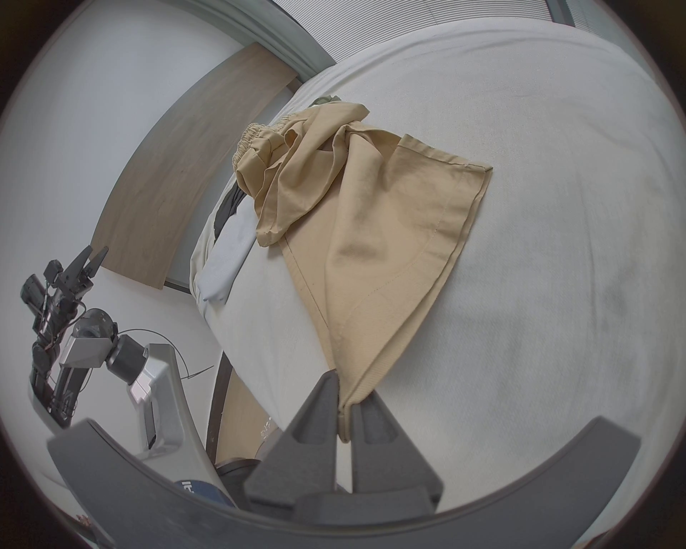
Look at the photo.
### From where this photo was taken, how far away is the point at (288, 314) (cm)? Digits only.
21.0

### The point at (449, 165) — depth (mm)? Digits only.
137

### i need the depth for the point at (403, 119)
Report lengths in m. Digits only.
0.208

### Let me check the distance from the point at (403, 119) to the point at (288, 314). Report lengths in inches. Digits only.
12.0

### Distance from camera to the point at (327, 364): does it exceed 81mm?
Yes.

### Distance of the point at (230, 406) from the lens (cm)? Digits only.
92.7

